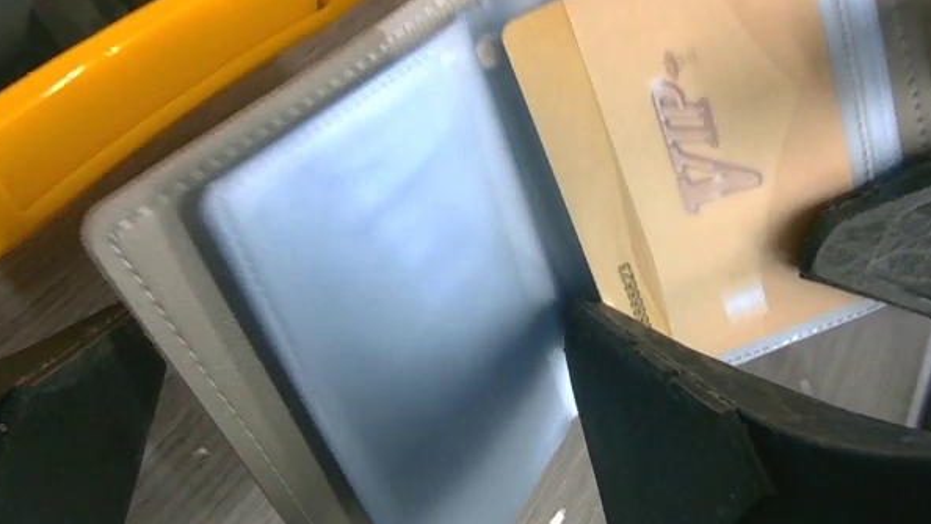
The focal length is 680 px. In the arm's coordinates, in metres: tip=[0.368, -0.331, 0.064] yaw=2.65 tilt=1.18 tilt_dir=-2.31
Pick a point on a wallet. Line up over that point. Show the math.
Wallet: pixel (596, 120)
Going straight down, the gripper lands at: (363, 307)
Offset right in the picture ≈ 0.017 m
Offset up in the picture ≈ 0.030 m
Picture right, in the arm's axes = (cos(yaw), sin(yaw)) = (cos(2.65), sin(2.65)) = (-0.882, 0.472)
Picture up, in the arm's axes = (-sin(yaw), cos(yaw)) = (-0.472, -0.882)
Move = offset right × picture right + offset up × picture up = 0.017 × (-0.882, 0.472) + 0.030 × (-0.472, -0.882) = (-0.029, -0.018) m
New position = tip + move = (0.368, -0.331) + (-0.029, -0.018) = (0.339, -0.349) m
Distance to move = √((-0.029)² + (-0.018)²) = 0.034 m
Lined up already (within 0.02 m)? 0.034 ≥ 0.02, so no
